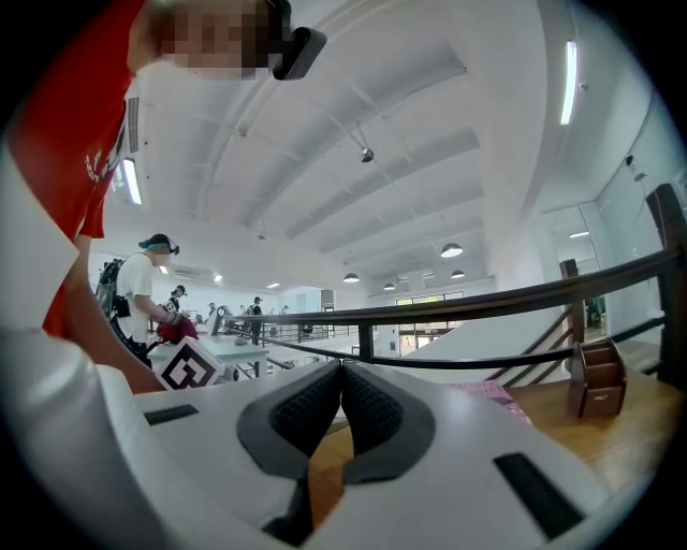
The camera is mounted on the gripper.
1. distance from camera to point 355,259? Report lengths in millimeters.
5940 millimeters
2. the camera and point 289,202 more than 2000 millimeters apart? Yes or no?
Yes
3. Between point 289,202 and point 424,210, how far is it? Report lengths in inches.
134.7 inches
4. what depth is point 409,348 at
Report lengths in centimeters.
629.4 centimeters
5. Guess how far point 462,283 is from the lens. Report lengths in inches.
220.0 inches
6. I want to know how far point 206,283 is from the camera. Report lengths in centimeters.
393.9 centimeters
